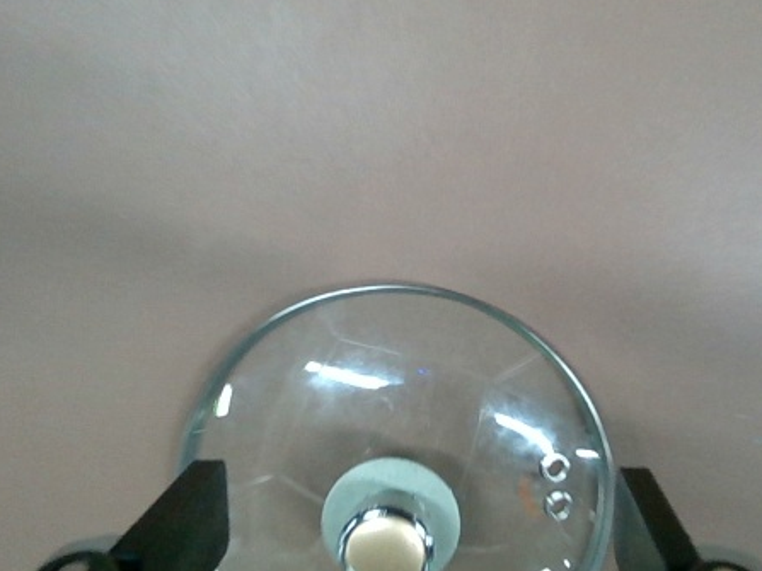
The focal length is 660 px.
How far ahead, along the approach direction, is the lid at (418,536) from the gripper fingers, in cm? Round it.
approx. 14 centimeters

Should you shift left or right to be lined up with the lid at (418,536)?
left

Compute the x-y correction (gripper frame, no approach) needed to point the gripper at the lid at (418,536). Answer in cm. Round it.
1 centimeter left / 8 centimeters down

